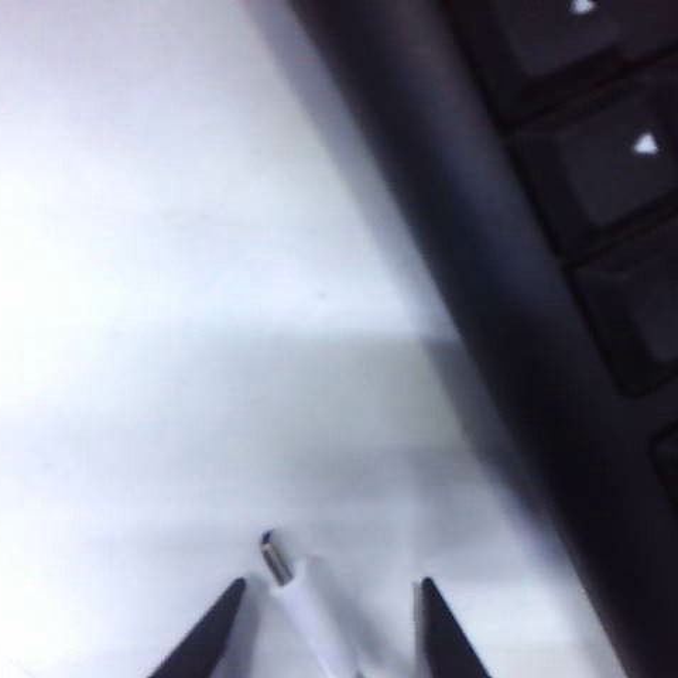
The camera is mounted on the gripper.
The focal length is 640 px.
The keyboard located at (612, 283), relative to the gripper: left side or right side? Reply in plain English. Right, judging by the image.
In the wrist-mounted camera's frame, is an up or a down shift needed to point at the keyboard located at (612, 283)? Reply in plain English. Move the hand up.
